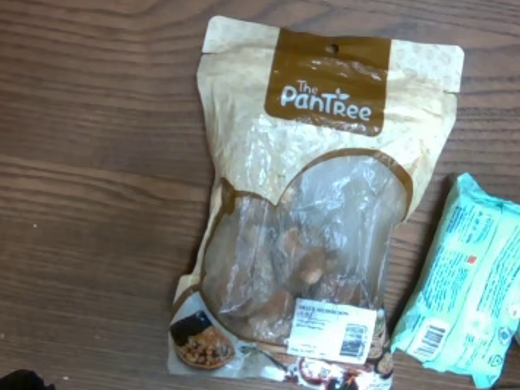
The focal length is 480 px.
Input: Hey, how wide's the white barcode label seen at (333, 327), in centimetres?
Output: It's about 4.8 centimetres across.
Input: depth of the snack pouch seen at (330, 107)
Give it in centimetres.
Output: I'd say 27.5 centimetres.
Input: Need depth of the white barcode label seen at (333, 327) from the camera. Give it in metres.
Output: Approximately 0.284 metres.
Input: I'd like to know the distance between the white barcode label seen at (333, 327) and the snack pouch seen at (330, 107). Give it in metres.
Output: 0.129 metres
